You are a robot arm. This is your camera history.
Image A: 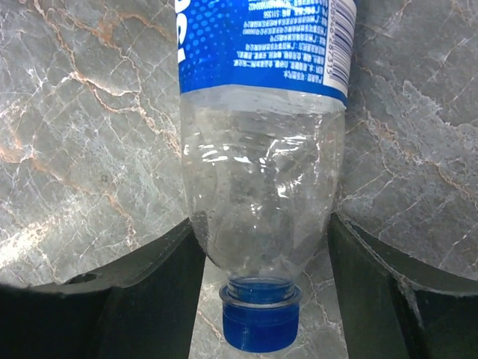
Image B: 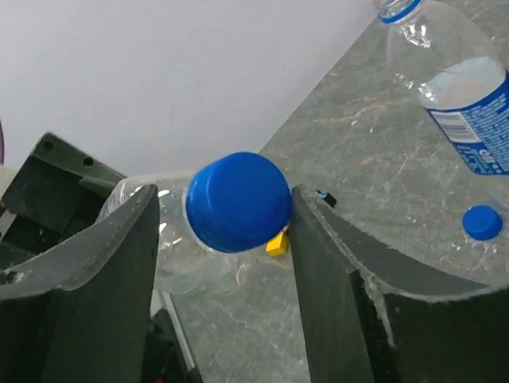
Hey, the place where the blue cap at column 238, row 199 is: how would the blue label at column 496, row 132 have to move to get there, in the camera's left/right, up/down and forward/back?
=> left 7.2 inches, down 0.9 inches, back 7.0 inches
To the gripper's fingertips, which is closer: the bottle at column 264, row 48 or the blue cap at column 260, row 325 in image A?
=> the blue cap
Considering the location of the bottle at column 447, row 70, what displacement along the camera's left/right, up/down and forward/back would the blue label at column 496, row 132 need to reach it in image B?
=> left 1.6 inches, up 1.6 inches, back 0.6 inches
